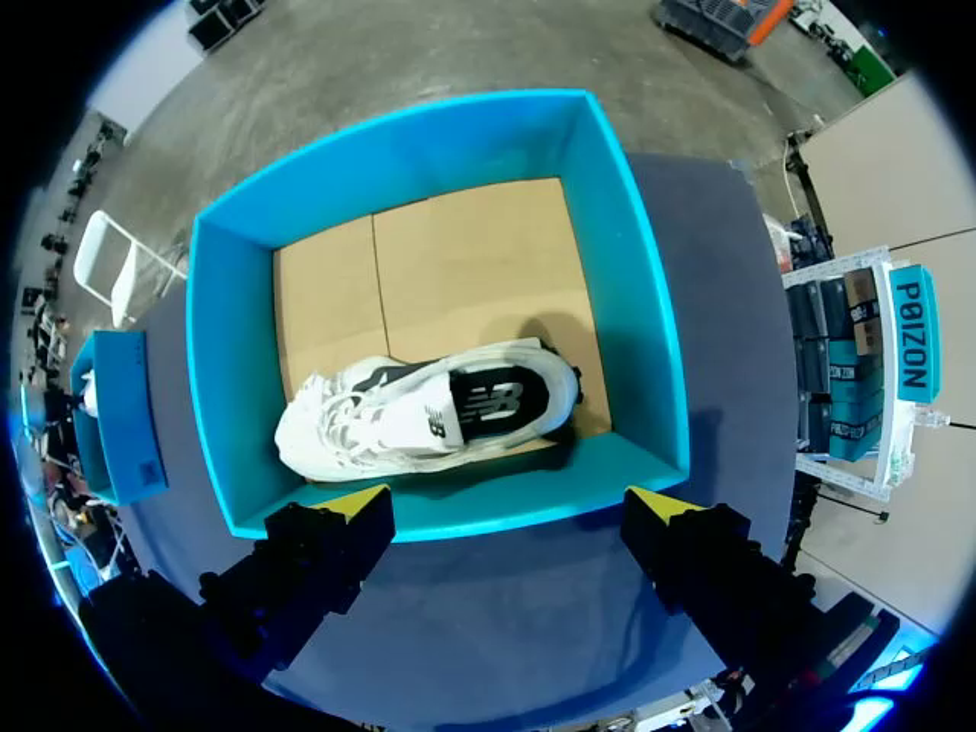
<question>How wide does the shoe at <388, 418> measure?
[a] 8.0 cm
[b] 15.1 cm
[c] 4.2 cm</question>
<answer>a</answer>
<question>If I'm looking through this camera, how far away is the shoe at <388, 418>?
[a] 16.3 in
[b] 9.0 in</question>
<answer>b</answer>
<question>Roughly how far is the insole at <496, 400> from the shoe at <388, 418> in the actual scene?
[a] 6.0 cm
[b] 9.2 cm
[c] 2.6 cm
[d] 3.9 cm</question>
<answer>b</answer>
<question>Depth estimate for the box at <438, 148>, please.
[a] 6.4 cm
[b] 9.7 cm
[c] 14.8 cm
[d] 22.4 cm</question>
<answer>d</answer>
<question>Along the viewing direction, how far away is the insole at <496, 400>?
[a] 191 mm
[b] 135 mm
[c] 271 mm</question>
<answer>c</answer>
